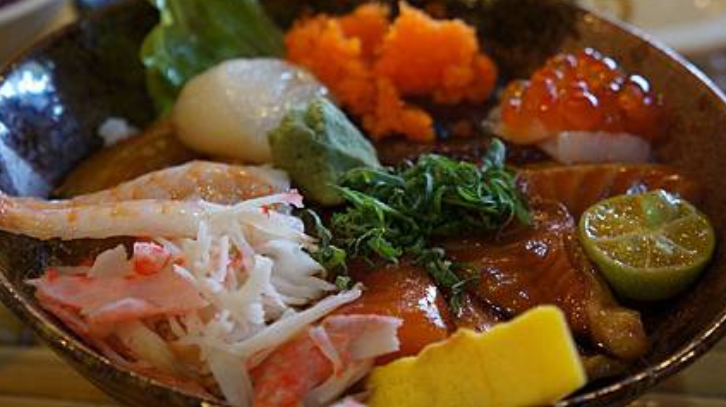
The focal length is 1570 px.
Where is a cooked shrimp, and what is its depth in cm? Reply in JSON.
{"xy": [102, 208], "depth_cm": 34.9}
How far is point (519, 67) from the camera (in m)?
0.43
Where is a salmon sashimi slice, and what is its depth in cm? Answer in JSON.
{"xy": [551, 280], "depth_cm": 35.3}
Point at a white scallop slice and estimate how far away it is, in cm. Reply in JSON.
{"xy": [241, 105], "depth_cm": 39.9}
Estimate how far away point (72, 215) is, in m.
0.35
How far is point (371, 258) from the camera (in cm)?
34.9
